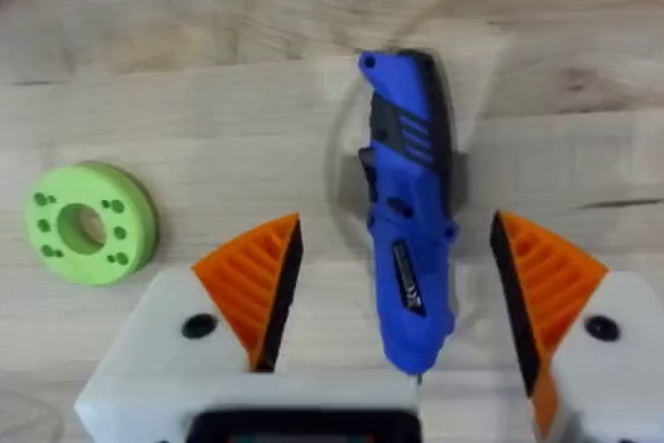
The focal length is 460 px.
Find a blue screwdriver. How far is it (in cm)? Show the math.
Position in the image: (406, 228)
Edge pixels: (368, 215), (451, 211)
Size in pixels = sqrt((451 - 368)^2 + (215 - 211)^2) = 83 px
True size: about 5.0 cm
Depth = focal length * true size / size in pixels = 460 * 5.0 / 83 = 27.7 cm
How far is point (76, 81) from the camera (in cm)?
31.7
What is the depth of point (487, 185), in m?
0.302
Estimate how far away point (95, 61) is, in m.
0.312
